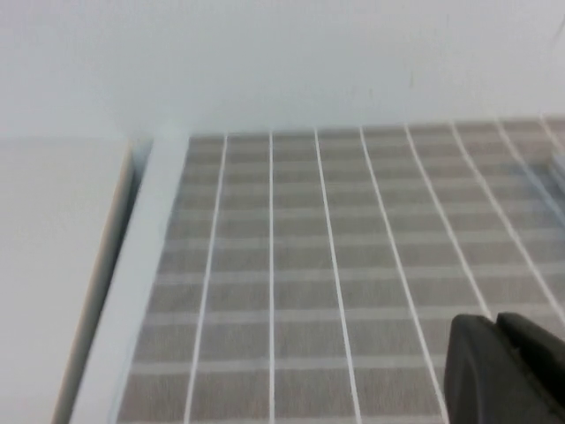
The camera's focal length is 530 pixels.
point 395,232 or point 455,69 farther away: point 455,69
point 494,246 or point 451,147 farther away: point 451,147
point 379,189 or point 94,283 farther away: point 379,189
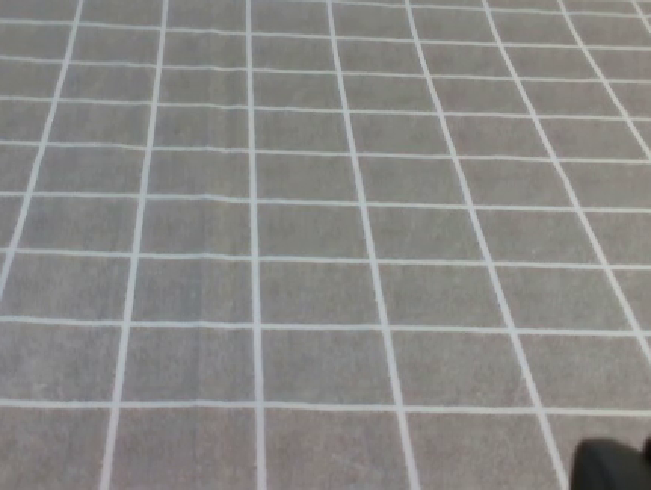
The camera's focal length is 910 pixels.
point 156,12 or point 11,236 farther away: point 156,12
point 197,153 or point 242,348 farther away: point 197,153
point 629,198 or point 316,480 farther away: point 629,198
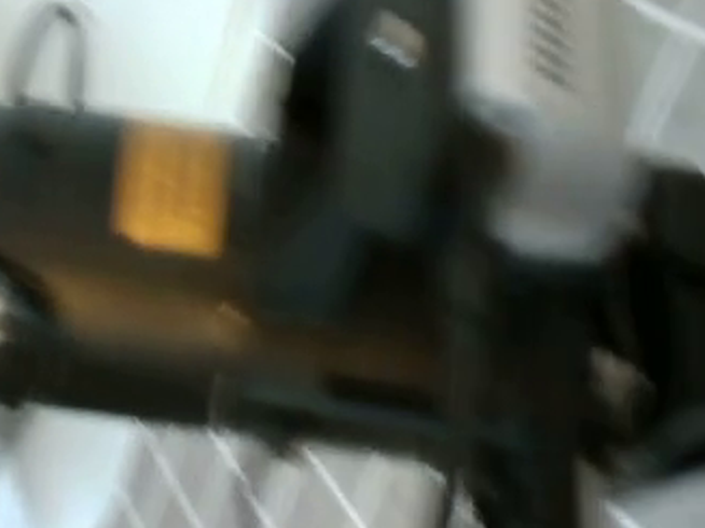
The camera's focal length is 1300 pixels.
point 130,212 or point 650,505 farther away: point 650,505
